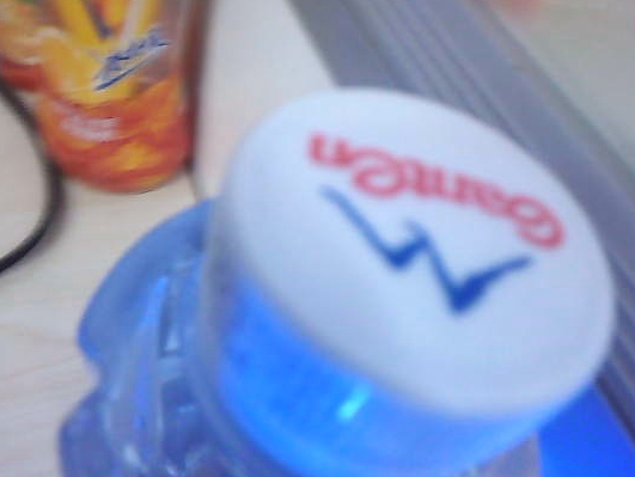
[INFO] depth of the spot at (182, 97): 23.4 cm
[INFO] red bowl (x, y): Not in the image
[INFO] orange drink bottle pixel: (110, 67)
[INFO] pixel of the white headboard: No white headboard in this image
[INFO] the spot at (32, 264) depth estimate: 22.9 cm
